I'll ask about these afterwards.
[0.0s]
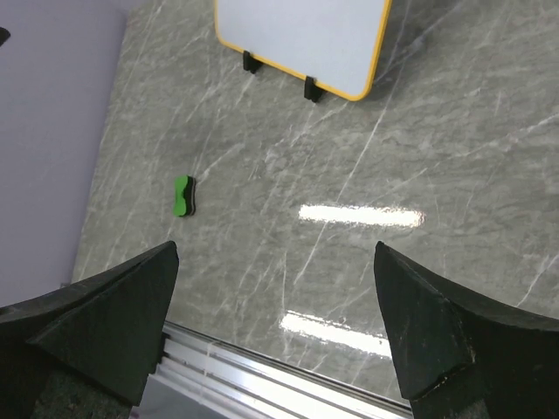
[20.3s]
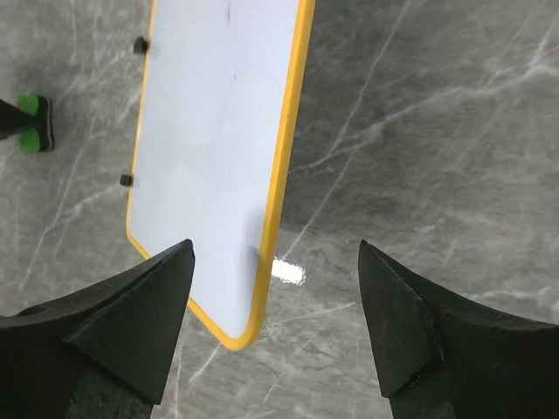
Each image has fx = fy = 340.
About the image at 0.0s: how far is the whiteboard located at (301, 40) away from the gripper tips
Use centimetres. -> 40.5cm
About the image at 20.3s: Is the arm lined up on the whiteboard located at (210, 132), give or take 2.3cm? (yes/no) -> No
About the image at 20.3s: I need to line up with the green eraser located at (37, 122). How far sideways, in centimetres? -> Left by 31.0cm
